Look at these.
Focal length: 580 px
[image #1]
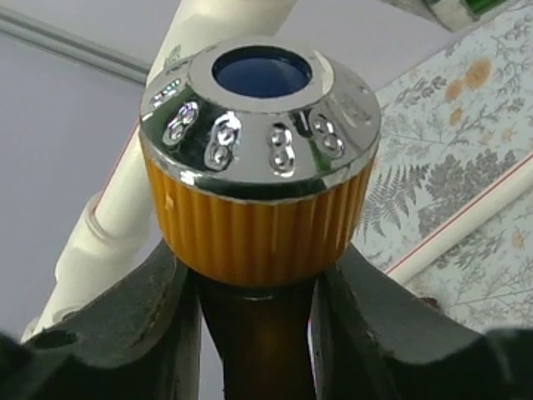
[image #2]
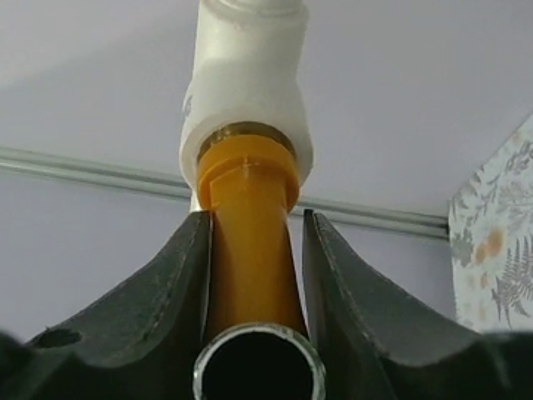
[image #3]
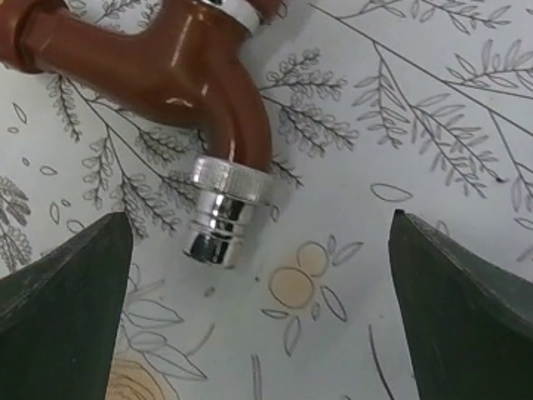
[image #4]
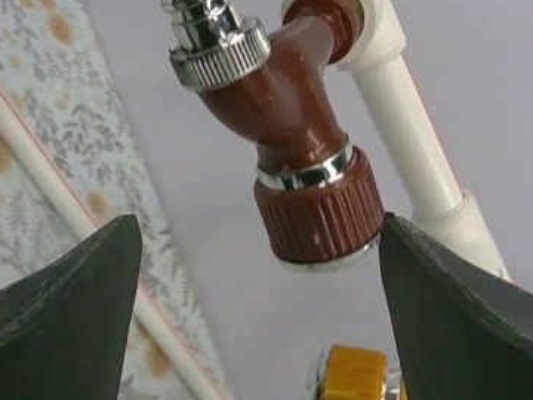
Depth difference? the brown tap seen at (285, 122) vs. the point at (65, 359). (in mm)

71 millimeters

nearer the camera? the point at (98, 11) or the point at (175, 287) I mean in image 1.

the point at (175, 287)

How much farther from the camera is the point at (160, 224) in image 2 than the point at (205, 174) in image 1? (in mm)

831 millimeters

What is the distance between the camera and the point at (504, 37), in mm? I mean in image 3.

169 millimeters

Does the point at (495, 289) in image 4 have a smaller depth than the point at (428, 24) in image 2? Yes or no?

yes

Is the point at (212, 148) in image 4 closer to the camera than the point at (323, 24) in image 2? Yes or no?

no

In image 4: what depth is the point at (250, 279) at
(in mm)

748 millimeters

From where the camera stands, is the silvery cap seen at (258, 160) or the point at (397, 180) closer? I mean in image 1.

the silvery cap seen at (258, 160)

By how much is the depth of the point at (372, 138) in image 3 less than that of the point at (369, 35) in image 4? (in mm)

65 millimeters

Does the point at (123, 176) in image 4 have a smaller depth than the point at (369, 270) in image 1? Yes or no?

no

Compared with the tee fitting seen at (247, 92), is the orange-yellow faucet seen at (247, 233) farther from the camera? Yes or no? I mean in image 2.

no

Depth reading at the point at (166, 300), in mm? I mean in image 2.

92 millimeters

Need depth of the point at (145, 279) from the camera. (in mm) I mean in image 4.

687 millimeters

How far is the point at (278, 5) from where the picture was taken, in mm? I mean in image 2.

164 millimeters

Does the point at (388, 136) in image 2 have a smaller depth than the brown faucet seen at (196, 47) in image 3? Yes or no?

no

